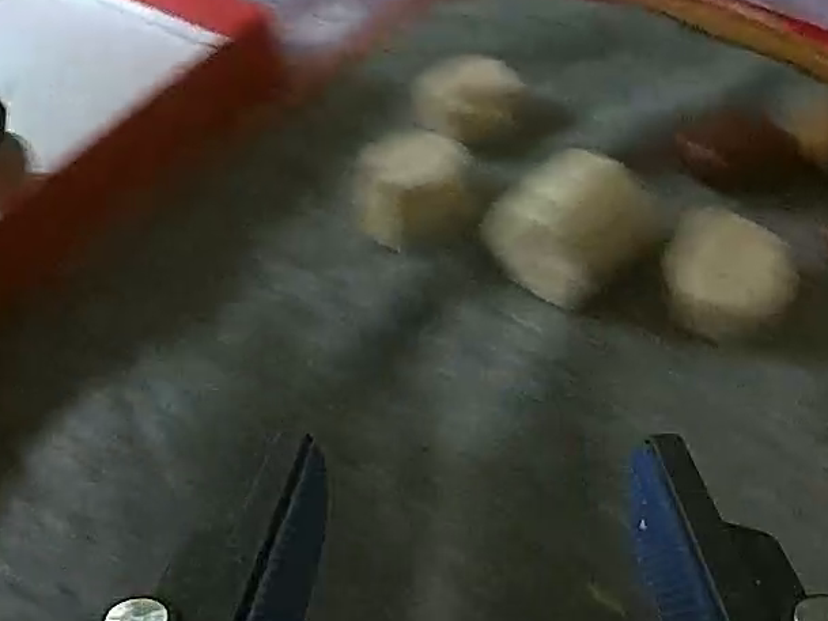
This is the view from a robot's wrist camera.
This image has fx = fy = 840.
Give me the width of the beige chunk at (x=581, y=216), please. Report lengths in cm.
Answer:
3.8 centimetres
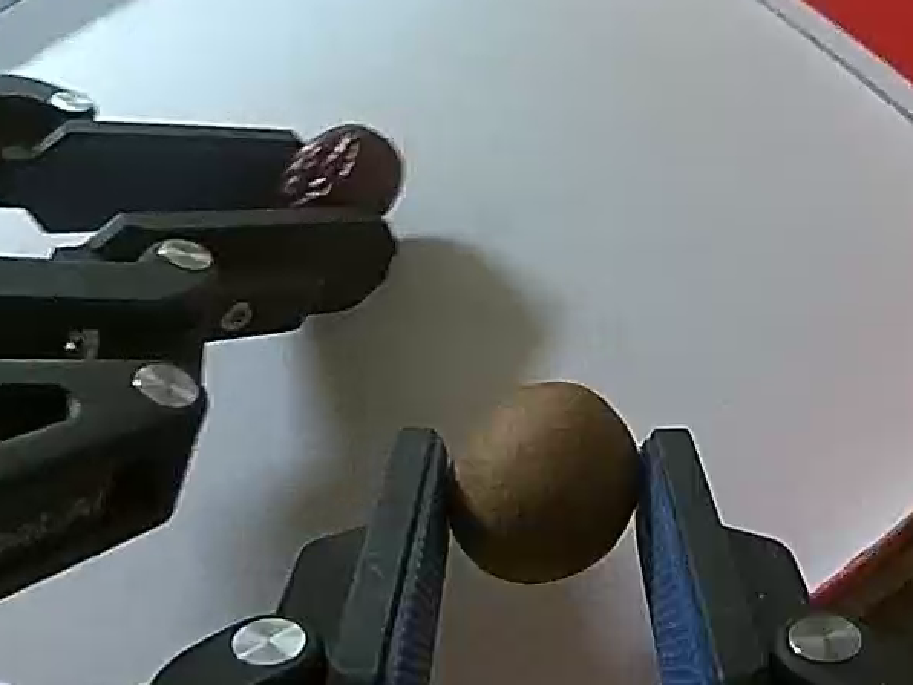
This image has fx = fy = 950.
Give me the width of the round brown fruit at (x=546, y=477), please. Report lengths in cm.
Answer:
2.5 centimetres
